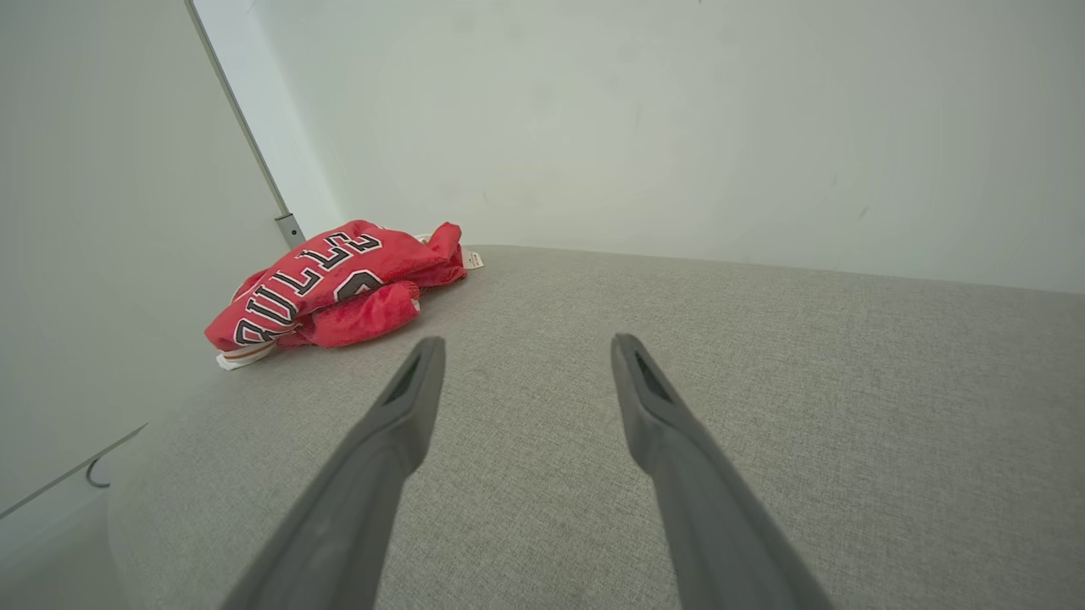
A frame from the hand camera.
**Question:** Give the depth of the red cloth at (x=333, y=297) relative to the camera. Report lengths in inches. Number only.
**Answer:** 14.8

